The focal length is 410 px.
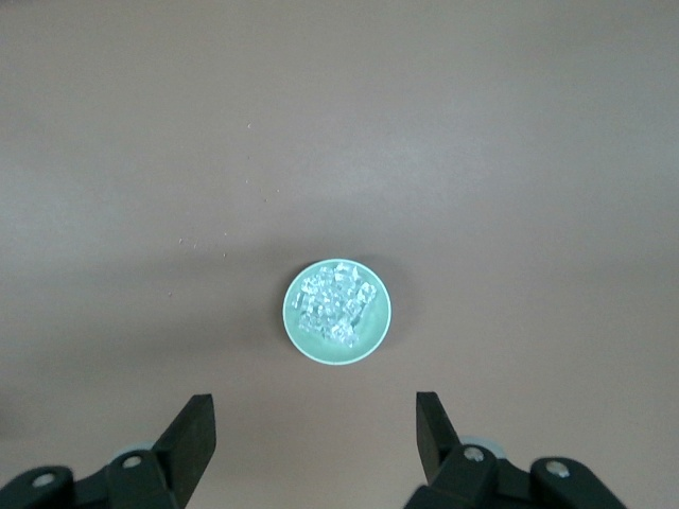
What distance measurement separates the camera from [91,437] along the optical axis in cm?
57.4

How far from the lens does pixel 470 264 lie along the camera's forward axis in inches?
22.20

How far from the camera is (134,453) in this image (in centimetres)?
11.1

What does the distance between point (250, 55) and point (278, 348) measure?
0.387 meters

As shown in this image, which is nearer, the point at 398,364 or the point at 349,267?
the point at 349,267

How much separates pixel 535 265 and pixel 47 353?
68.3 centimetres

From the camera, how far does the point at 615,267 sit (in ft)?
1.877

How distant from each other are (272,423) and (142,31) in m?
0.548

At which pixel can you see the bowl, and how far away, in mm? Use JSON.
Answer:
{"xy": [295, 329], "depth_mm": 537}

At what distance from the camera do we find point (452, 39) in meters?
0.527

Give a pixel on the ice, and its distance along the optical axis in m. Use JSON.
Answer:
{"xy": [337, 300], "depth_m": 0.538}

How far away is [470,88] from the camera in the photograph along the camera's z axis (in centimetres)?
53.5

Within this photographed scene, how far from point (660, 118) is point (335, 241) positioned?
468 millimetres

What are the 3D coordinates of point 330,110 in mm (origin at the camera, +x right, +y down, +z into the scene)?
(-15, -189, 532)

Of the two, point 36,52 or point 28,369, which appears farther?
point 28,369

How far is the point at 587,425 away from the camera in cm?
60.1

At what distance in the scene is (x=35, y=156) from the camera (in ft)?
1.723

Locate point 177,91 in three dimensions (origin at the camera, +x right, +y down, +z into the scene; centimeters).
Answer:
(-21.0, -21.1, 52.2)
